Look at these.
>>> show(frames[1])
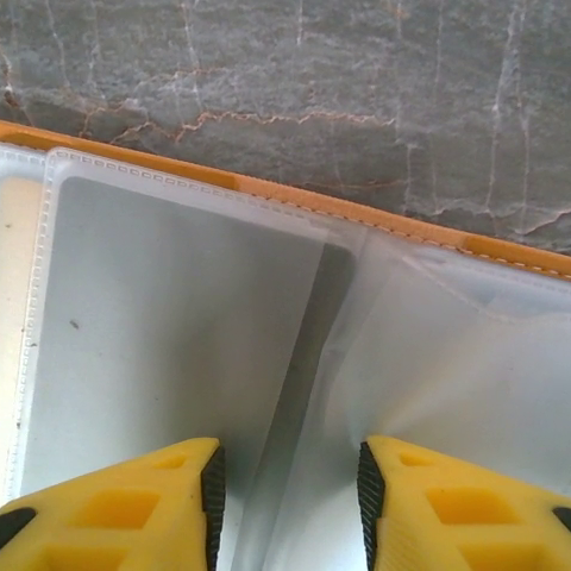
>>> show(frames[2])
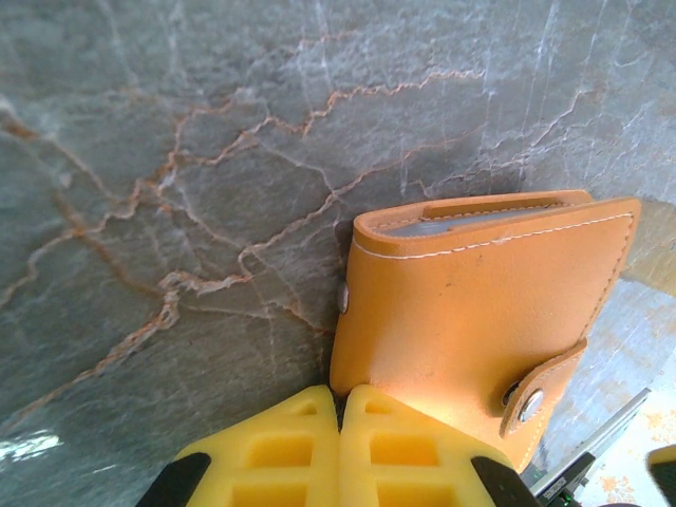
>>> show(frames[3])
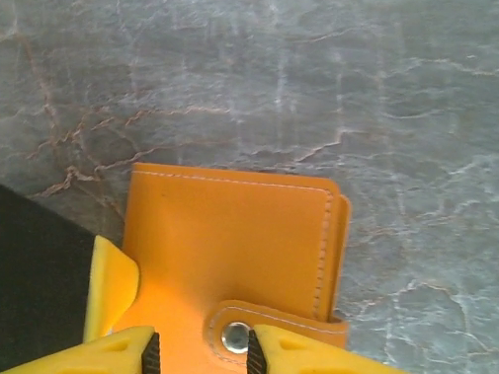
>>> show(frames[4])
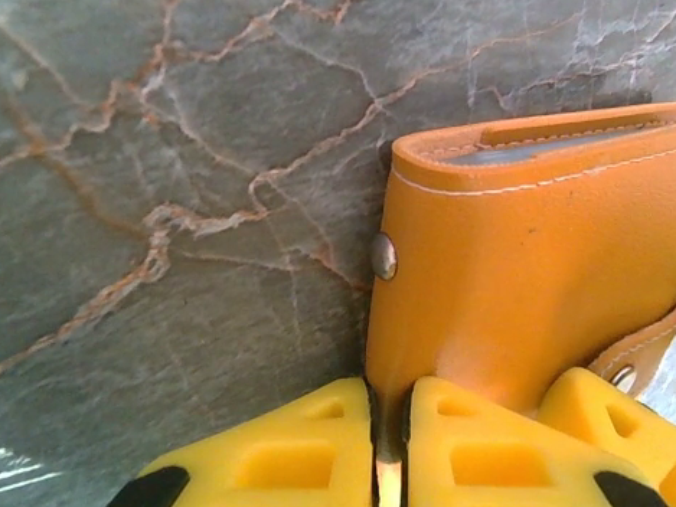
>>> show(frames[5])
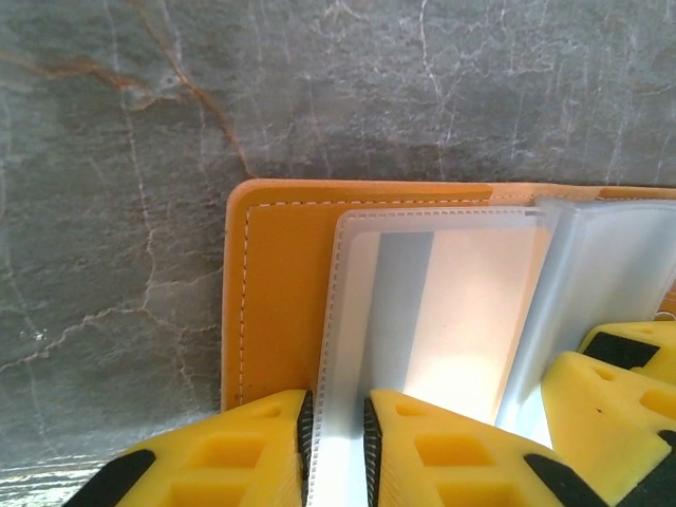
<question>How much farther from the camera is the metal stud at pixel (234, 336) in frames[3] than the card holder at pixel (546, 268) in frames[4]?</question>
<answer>0.041 m</answer>
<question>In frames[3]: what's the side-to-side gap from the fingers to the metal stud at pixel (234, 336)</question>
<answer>right 0.010 m</answer>
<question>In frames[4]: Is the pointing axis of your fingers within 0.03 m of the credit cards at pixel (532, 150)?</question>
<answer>no</answer>
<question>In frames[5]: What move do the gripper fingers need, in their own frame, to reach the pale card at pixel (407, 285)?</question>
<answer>right 0.014 m; up 0.027 m; forward 0.008 m</answer>
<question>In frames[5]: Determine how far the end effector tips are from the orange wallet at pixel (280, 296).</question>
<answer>0.031 m</answer>
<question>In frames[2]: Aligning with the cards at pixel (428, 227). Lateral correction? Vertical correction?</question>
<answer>right 0.016 m; up 0.044 m</answer>
